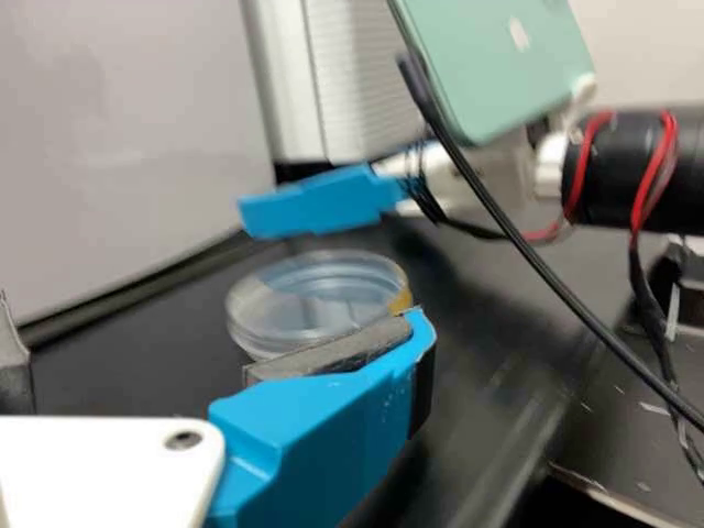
From the viewpoint of this shot, is the spot at (166,79) under 50 cm away?
Yes
Measure how far the spot at (23,187) and the spot at (392,46) are from each other. (in centimeters) Leave out the unit.
31.5
Okay, the spot at (326,70) versus the spot at (452,461): which one's closer to the camera?
spot at (452,461)
Give the depth of the spot at (23,187) relative to the camera. (in centimeters) Leave out the unit.
31.5
What's the camera's distance to the spot at (392,46), in centimeters? Leave out the unit.
44.8
Checking: how far is the spot at (463,277) from my camera right now, in centimeters? Leave out the unit.
28.6
In this picture, how far from the camera is the spot at (183,154), in centimeters? Leave out the unit.
39.6
